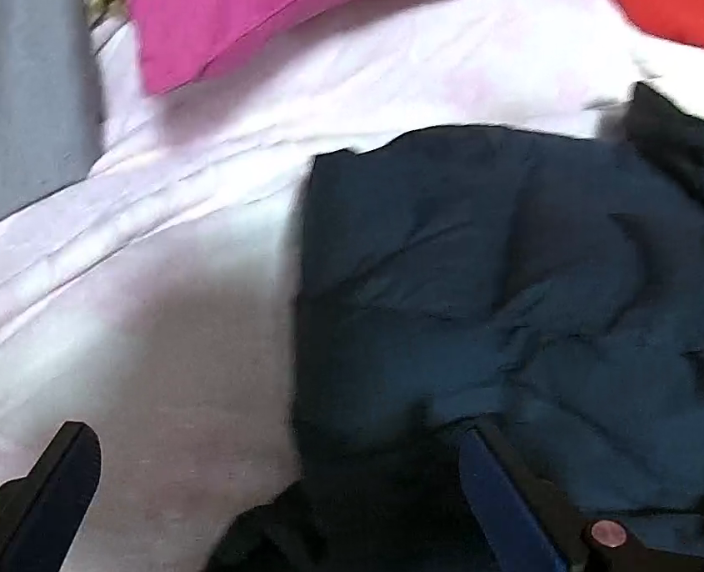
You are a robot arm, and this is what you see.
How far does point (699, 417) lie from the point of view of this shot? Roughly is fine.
125 mm
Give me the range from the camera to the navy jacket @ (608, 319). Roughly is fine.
151 mm
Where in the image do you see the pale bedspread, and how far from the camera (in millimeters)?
(125, 353), 202 mm
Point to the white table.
Not in frame
